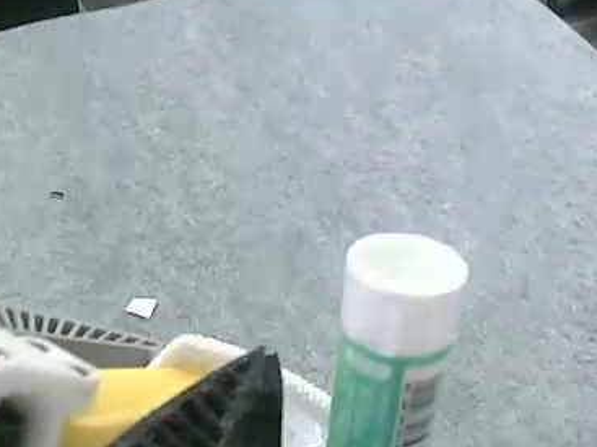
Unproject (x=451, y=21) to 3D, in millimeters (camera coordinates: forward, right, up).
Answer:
(592, 122, 160)

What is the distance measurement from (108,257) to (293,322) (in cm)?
11.7

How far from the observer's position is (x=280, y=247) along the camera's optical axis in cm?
44.2

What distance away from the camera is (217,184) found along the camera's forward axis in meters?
0.48

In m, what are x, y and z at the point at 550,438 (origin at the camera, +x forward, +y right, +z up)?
(0.361, 0.126, -0.107)

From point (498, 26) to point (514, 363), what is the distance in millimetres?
309

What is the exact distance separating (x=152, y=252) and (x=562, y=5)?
1.50m

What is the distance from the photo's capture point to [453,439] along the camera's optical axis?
361 millimetres

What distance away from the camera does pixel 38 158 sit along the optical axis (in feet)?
1.60

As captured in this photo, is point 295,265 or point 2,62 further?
point 2,62

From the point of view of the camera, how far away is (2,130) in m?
0.51

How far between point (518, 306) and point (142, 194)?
23.8cm

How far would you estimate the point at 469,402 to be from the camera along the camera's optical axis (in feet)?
1.23

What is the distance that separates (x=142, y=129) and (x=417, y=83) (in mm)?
199

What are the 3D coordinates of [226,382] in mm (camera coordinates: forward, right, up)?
(121, -12, -26)

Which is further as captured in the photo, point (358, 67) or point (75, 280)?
point (358, 67)

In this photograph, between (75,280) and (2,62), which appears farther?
(2,62)

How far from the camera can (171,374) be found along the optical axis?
184 millimetres

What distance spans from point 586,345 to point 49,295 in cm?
29.8

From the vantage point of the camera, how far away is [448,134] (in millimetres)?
508

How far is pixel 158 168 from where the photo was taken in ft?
1.59
